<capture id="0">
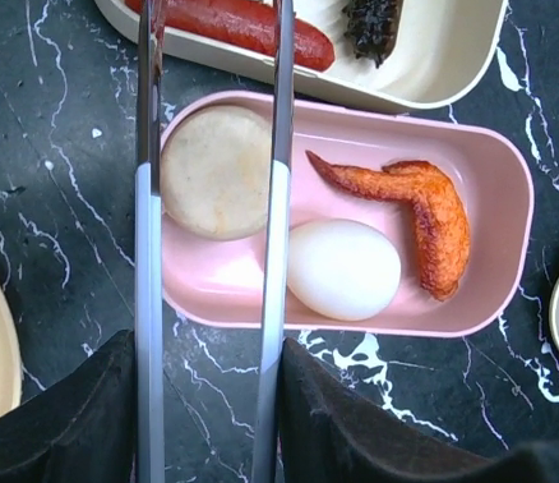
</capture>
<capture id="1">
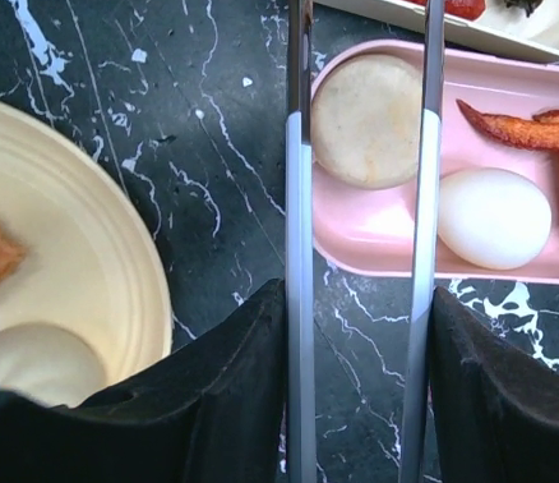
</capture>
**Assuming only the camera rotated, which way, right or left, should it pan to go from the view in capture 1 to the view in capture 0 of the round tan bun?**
Right.

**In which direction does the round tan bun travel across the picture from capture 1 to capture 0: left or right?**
Left.

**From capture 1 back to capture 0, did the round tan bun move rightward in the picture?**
No.

